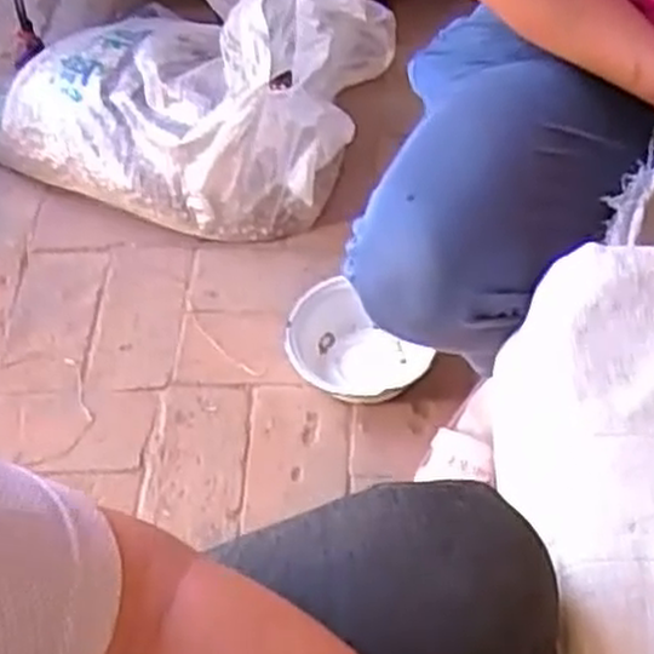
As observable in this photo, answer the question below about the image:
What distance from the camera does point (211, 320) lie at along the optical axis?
3.780 feet

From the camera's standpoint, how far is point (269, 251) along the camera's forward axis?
120.4 centimetres

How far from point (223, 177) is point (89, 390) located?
0.990 feet

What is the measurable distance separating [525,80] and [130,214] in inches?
25.98

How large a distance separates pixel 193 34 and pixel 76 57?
155 mm

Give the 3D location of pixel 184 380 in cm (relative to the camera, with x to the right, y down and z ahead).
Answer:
(-16.8, 6.4, 109.2)

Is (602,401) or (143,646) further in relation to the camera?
(602,401)

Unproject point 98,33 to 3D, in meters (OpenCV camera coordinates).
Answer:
(-0.318, -0.409, 1.313)

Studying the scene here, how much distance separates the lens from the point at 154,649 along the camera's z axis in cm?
34.0

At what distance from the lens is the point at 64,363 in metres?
1.13

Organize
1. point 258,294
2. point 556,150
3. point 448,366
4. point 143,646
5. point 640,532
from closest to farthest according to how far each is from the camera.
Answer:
point 143,646
point 640,532
point 556,150
point 448,366
point 258,294

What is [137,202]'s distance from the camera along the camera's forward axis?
47.94 inches

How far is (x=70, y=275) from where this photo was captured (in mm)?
1201

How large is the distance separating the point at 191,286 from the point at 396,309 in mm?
570

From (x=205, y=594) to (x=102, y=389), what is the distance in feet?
2.58

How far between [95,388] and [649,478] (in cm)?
74.8

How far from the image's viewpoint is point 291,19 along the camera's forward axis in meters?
1.17

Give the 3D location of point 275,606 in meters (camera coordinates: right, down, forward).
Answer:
(-0.020, 0.110, 0.360)

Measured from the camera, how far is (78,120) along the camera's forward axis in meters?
1.21

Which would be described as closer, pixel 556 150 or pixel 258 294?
pixel 556 150

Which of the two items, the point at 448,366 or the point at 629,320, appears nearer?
the point at 629,320

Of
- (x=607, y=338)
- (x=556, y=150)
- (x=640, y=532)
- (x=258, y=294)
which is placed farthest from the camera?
(x=258, y=294)

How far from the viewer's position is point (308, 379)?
104.8cm
